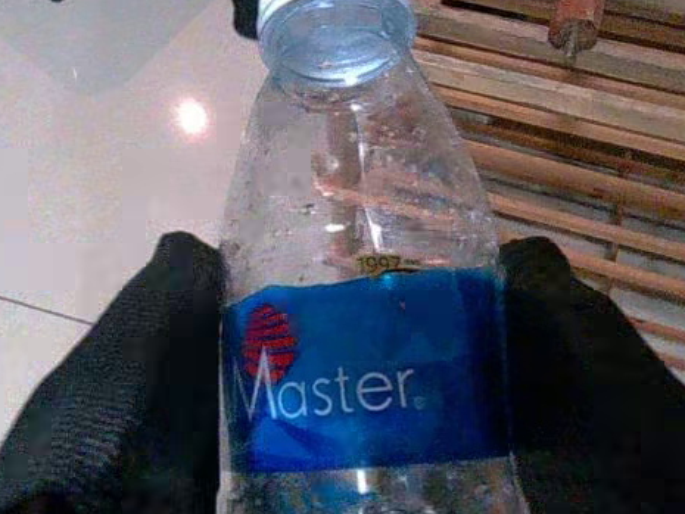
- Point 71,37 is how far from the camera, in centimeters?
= 90.3
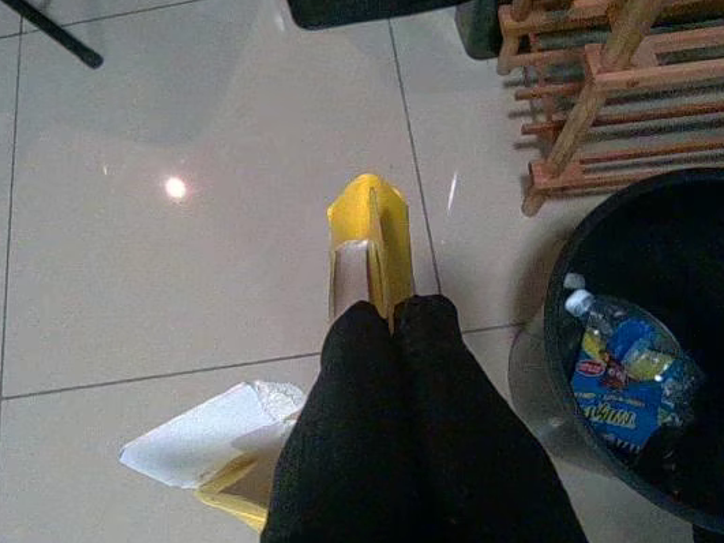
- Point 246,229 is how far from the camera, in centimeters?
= 75.8
